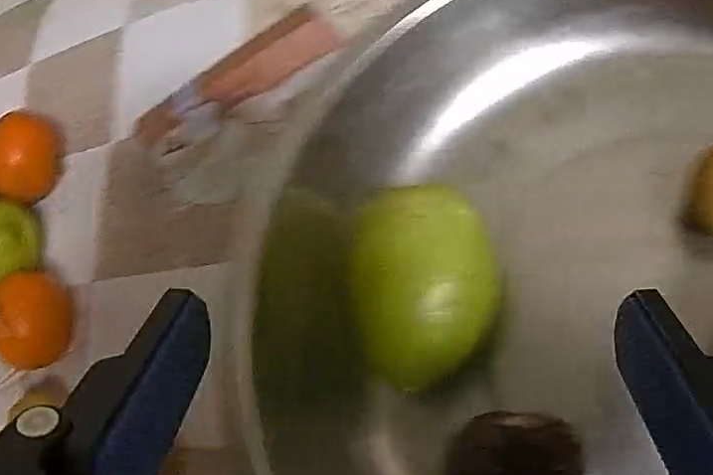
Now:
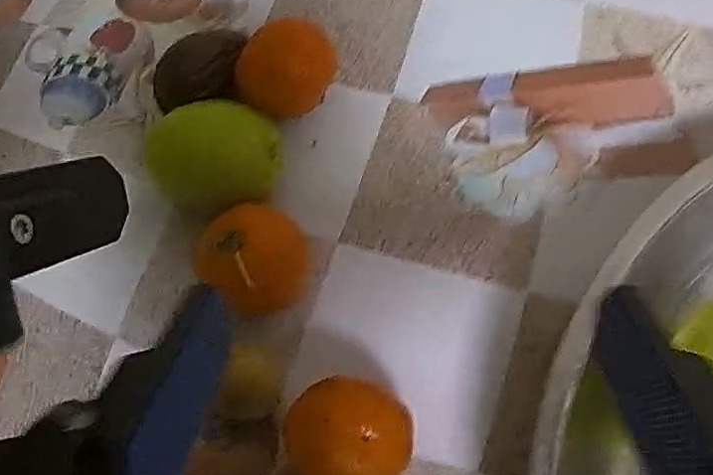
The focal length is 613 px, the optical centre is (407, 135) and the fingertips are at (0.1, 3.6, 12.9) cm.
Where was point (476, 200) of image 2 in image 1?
[189, 198]
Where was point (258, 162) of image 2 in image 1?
[6, 238]
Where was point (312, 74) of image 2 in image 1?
[31, 151]
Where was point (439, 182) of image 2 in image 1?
[157, 197]
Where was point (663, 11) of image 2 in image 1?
out of view
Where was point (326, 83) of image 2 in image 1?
[59, 157]
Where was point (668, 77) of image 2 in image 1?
[328, 11]
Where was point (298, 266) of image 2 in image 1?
[70, 313]
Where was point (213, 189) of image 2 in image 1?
out of view
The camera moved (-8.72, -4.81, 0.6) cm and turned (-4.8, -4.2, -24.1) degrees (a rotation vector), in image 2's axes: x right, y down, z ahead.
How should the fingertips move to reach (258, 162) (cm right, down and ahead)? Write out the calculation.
Match in image 1: (6, 238)
Lens distortion: too large to triangulate
Depth by eye ≈ 19.4 cm
Right of the camera ≈ -4.9 cm
Down from the camera ≈ 0.9 cm
From the fingertips = (right, down, depth) - fingertips = (-4.9, 0.9, 19.4) - (0.1, 3.6, 12.9) = (-5.0, -2.7, 6.5) cm
Between the fingers? no
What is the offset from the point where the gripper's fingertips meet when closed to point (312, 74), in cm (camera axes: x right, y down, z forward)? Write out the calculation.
Match in image 1: (31, 151)
Lens distortion: too large to triangulate
Depth by eye ≈ 21.2 cm
Right of the camera = (x - centre x) * depth / focal length = (312 - 407) * 21.2 / 613 = -3.3 cm
Down from the camera = (y - centre y) * depth / focal length = (74 - 135) * 21.2 / 613 = -2.1 cm
From the fingertips = (right, down, depth) - fingertips = (-3.3, -2.1, 21.2) - (0.1, 3.6, 12.9) = (-3.4, -5.7, 8.3) cm
Between the fingers? no
